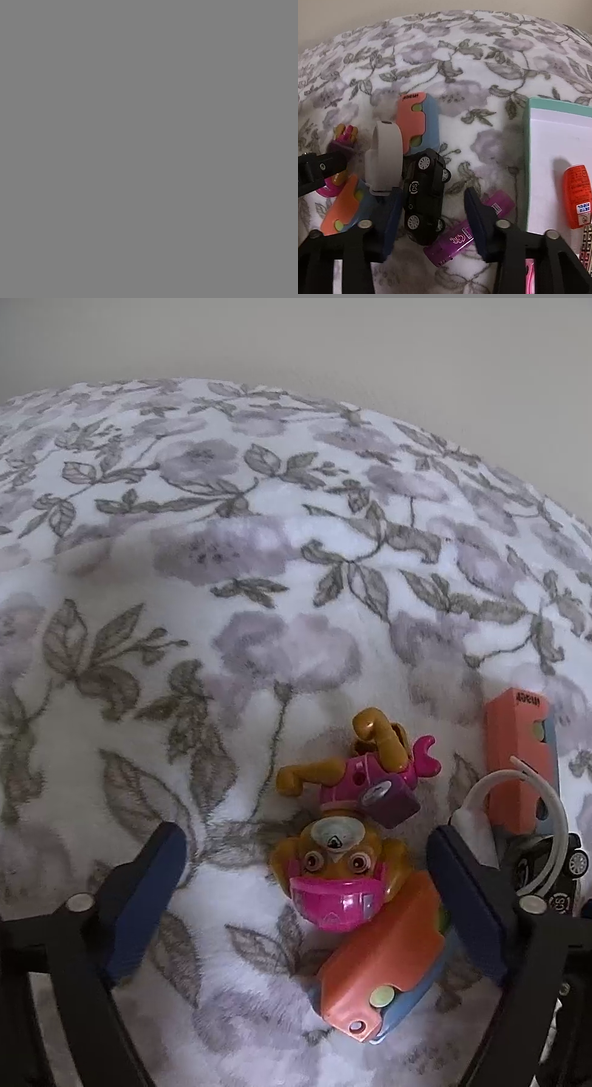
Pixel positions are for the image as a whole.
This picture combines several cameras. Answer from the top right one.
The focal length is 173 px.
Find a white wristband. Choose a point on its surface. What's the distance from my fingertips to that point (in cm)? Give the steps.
Where the fingertips would meet: pixel (433, 194), depth ≈ 12.9 cm
White wristband: pixel (384, 162), depth ≈ 12.1 cm
Ahead = object depth − fingertip depth = 12.1 − 12.9 = -0.8 cm
Right of the fingertips ≈ -3.5 cm
Down from the fingertips ≈ -2.6 cm
Total distance = √(ahead² + right² + down²) = √((-0.8)² + (-3.5)² + (-2.6)²) = 4.4 cm
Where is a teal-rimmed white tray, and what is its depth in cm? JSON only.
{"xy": [528, 150], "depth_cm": 11.5}
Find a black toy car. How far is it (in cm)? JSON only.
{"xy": [427, 190], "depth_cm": 12.1}
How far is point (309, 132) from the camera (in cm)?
21.7
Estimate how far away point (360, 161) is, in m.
0.176
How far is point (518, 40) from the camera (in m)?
0.217
